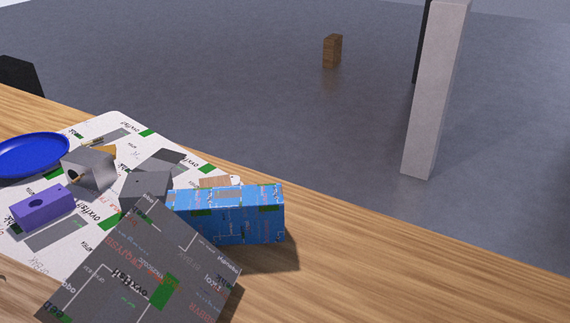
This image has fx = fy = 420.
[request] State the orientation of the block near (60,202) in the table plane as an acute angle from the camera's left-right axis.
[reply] about 50 degrees
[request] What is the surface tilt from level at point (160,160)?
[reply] about 0 degrees
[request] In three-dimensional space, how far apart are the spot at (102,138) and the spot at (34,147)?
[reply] about 11.1 centimetres
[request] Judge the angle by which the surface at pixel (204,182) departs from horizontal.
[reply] about 0 degrees
